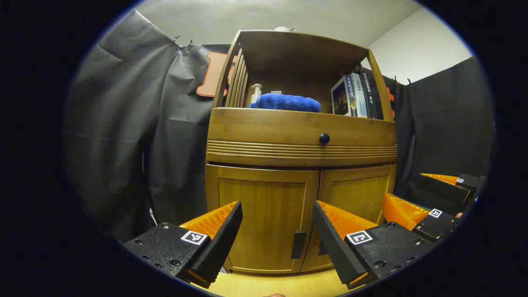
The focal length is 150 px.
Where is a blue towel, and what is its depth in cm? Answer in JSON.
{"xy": [271, 100], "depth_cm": 36.3}
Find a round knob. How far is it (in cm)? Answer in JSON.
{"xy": [324, 137], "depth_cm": 31.4}
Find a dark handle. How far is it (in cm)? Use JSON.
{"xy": [299, 234], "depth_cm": 27.2}
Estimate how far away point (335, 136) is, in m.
0.33
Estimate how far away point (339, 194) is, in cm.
31.4
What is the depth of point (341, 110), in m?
0.55
